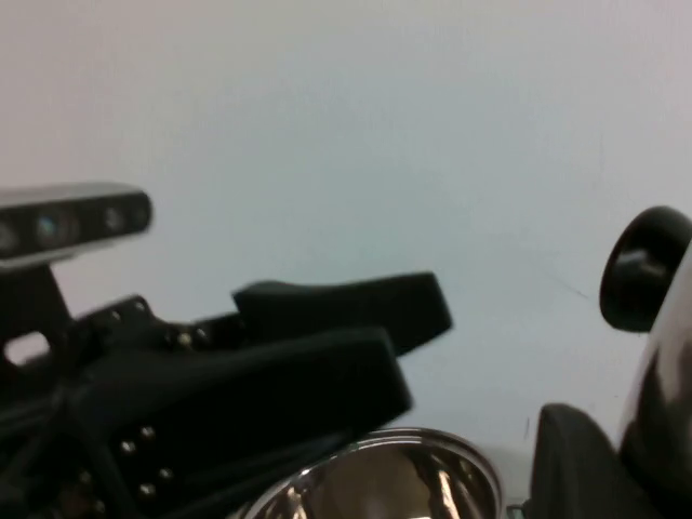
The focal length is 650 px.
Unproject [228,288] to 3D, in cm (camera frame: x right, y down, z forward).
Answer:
(-10.9, 1.3, 61.6)

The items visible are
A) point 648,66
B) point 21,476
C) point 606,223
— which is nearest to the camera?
point 21,476

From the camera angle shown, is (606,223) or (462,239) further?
(462,239)

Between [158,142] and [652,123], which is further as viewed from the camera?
[158,142]

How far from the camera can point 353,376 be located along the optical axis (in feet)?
0.47

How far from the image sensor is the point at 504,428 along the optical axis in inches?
25.54

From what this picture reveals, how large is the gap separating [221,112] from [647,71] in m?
0.32

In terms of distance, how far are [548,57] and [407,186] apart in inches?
5.69

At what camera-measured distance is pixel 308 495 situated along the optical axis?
23.91 inches

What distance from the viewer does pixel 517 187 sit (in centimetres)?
52.4

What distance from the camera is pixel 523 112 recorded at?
0.49 m

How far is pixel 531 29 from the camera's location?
17.99 inches

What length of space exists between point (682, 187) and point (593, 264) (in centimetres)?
9.1

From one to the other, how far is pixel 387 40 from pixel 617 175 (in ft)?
0.65

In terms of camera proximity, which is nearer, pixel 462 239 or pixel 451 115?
pixel 451 115

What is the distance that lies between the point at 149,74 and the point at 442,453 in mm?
414

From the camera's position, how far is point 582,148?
1.596 ft

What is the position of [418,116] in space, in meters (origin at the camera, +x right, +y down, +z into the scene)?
(0.058, -0.123, 0.513)

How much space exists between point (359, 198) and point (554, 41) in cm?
19.0

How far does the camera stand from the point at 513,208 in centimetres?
53.6

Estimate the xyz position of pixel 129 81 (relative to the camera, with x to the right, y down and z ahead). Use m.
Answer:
(-0.177, -0.159, 0.545)

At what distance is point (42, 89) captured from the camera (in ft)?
1.87

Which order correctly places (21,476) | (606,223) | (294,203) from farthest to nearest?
(294,203) > (606,223) > (21,476)
